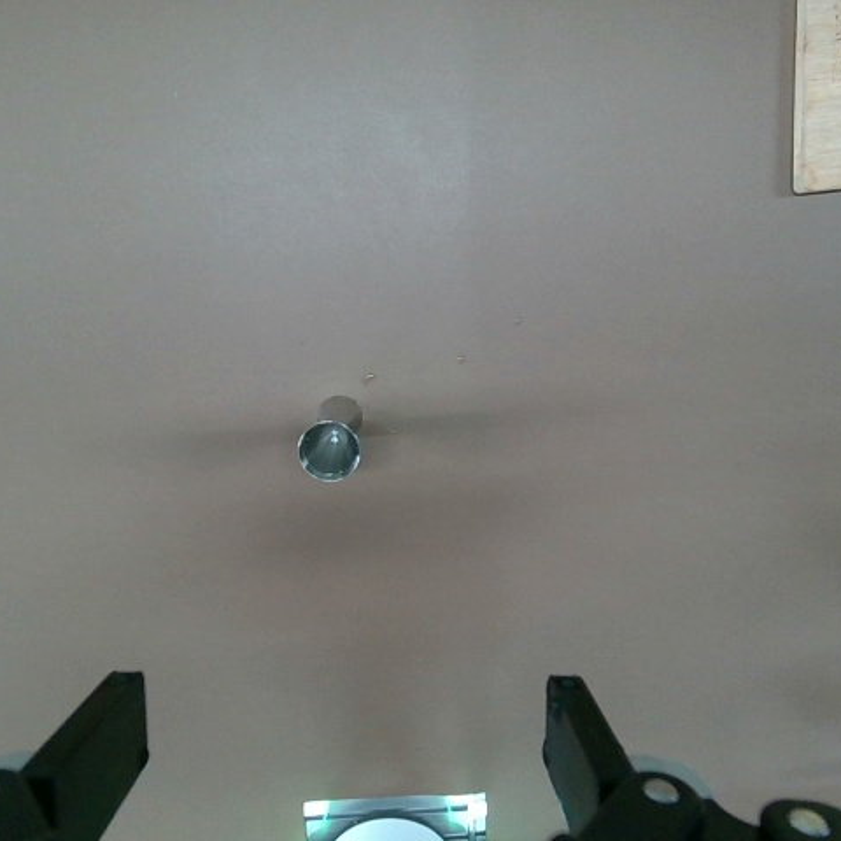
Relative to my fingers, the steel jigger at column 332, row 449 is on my left.
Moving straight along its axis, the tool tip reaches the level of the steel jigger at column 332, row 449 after 409 mm.
